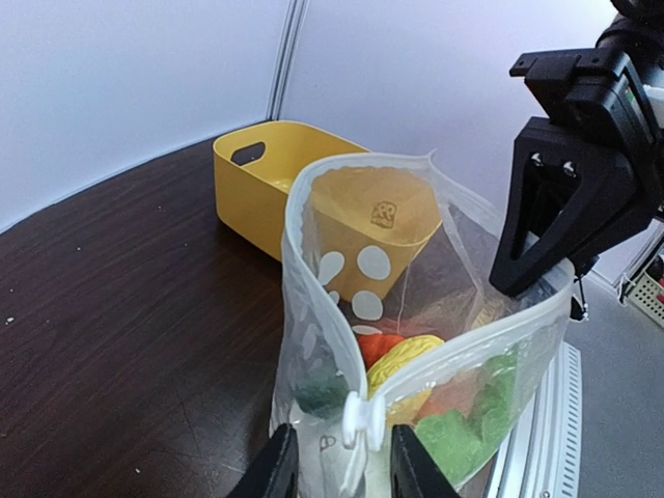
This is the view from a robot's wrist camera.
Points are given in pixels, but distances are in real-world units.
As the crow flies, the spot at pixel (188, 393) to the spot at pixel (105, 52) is 20.5 in.
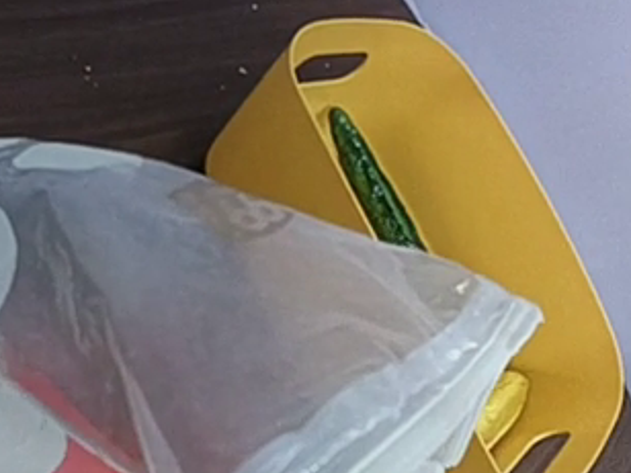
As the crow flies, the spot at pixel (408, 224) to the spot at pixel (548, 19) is 14.5 in.
